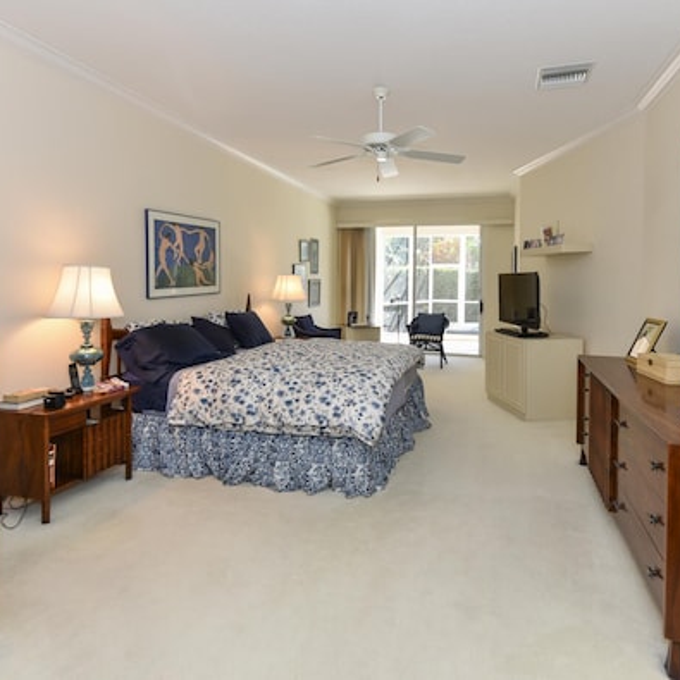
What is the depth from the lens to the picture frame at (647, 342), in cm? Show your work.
Opposite edges: (655, 318), (633, 361)
Actual size across the line of sight ≈ 31.9 cm
Size in the image = √((655 - 633)² + (361 - 318)²) = 48 px
Focal length ≈ 560 px
Distance from the camera = focal length × actual size / size in the image = 560 × 31.9 / 48 = 372.2 cm
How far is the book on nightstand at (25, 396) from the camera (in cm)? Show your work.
Opposite edges: (1, 402), (48, 391)
Actual size across the line of sight ≈ 27.6 cm
Size in the image = √((48 - 1)² + (402 - 391)²) = 48 px
Distance from the camera = focal length × actual size / size in the image = 560 × 27.6 / 48 = 322.0 cm
